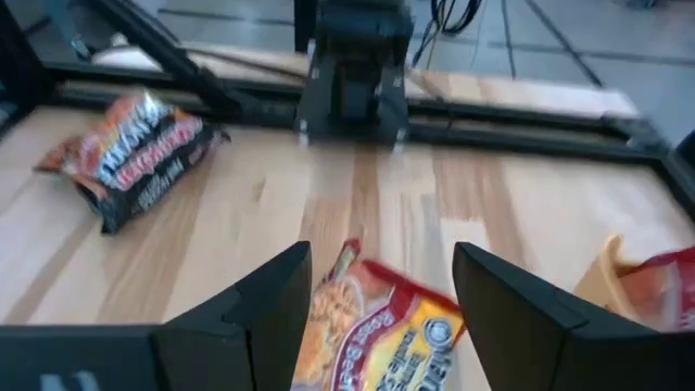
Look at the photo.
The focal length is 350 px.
Operator: Find how much deeper the spot at pixel column 457, row 178 is than the spot at pixel column 188, row 266 in this image.
[1] 4 inches [2] 7 inches
Robot: 1
Operator: The spot at pixel column 88, row 60 and the spot at pixel column 481, row 51: which is further from the camera?
[1] the spot at pixel column 88, row 60 [2] the spot at pixel column 481, row 51
Robot: 2
Operator: What depth would a depth sensor at the camera report for the spot at pixel column 356, row 62?
[1] 23 inches [2] 13 inches
Robot: 2
